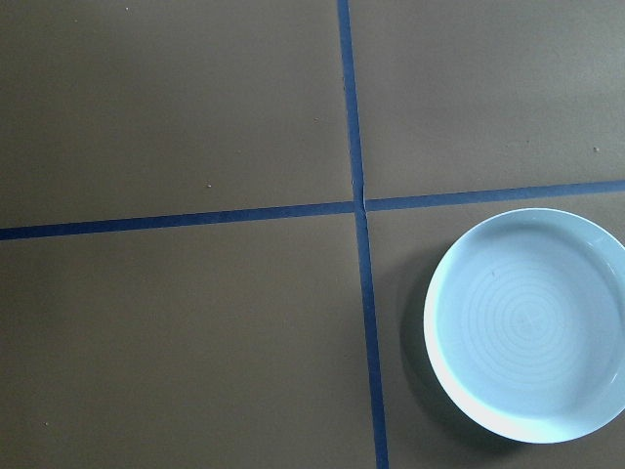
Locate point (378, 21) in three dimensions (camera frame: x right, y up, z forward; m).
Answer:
(0.058, 0.193, 0.400)

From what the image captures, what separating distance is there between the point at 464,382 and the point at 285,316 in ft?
0.504

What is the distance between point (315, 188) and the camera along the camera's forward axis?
0.389 m

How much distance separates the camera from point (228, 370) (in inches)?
14.88

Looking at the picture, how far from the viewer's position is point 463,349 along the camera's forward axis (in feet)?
1.225

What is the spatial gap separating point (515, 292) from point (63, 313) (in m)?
0.371

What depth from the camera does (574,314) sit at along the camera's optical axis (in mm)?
377

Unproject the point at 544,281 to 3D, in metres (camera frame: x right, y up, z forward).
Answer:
(0.191, -0.032, 0.378)

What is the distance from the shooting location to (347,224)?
1.271ft

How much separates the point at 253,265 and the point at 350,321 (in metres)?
0.093

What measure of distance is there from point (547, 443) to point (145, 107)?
42.0 cm

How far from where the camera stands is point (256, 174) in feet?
1.278

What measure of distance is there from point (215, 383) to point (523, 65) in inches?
14.80

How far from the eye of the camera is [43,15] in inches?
15.63

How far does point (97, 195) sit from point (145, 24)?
0.154 metres

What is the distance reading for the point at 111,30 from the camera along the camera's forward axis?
39.7cm

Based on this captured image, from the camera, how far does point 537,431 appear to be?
355 millimetres

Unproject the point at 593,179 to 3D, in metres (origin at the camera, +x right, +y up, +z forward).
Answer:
(0.239, 0.054, 0.390)
